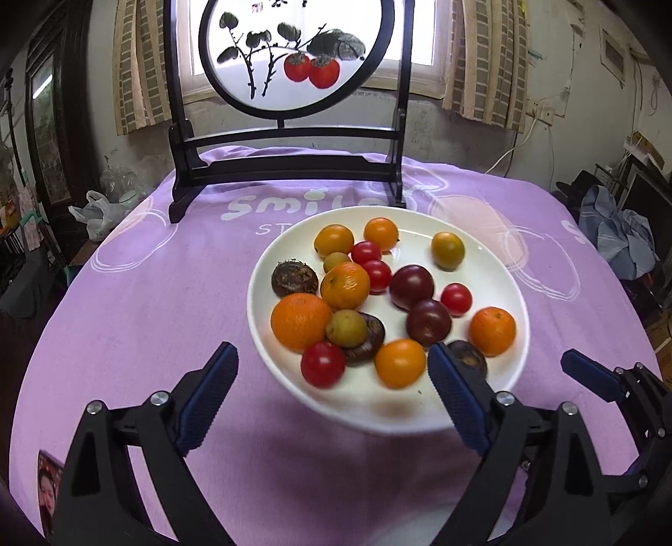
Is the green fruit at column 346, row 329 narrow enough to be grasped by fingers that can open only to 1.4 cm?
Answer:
nope
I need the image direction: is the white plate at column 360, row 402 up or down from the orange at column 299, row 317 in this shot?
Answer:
down
